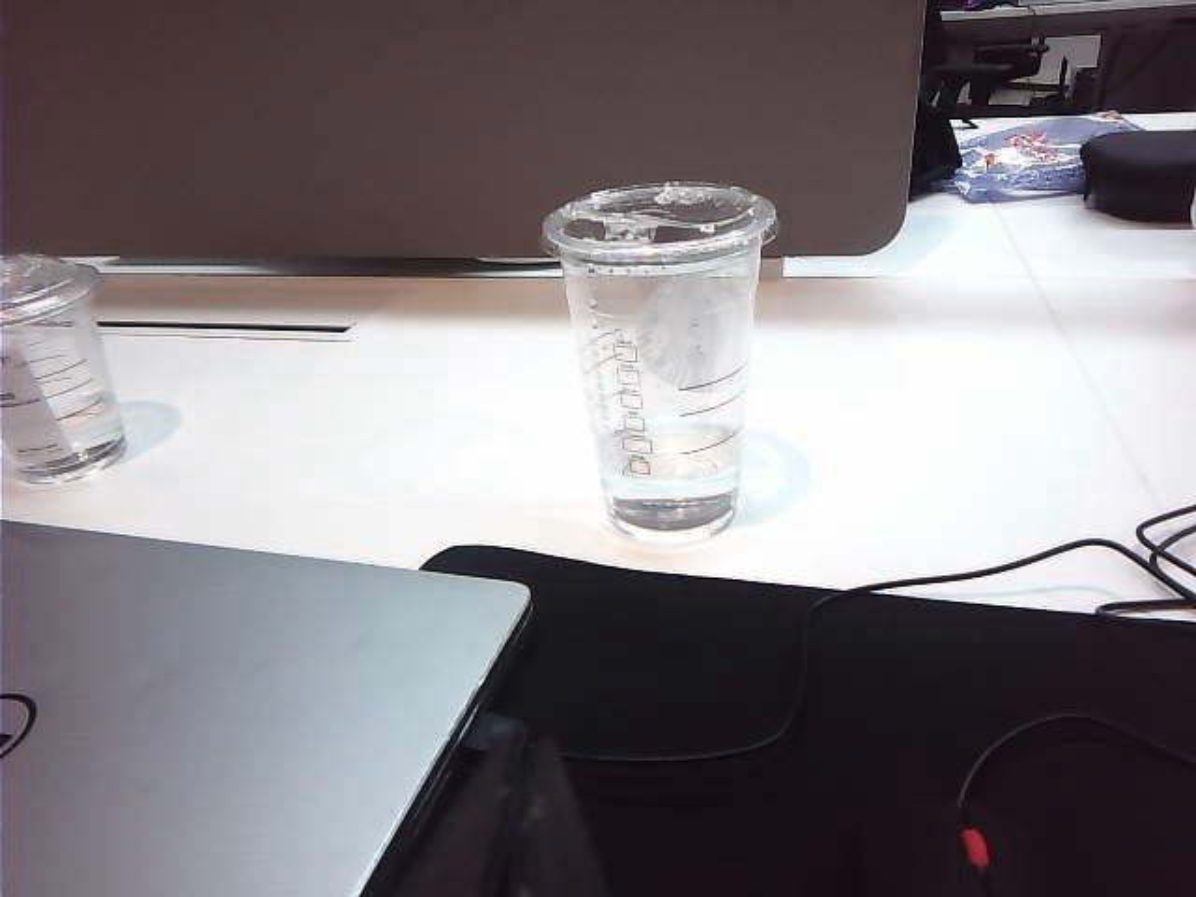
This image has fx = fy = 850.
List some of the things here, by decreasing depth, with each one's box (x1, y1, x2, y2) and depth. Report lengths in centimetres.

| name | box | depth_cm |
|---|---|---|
| clear plastic bag | [951, 112, 1138, 202] | 94.2 |
| black case | [1080, 131, 1196, 222] | 78.3 |
| computer monitor | [2, 0, 923, 258] | 76.4 |
| clear plastic cup | [0, 254, 125, 482] | 47.7 |
| black cable | [1095, 505, 1196, 622] | 36.6 |
| clear plastic cup | [544, 181, 777, 542] | 32.5 |
| black desk mat | [424, 546, 1196, 897] | 29.8 |
| silver laptop | [0, 523, 529, 897] | 28.6 |
| black cable | [955, 712, 1196, 897] | 22.7 |

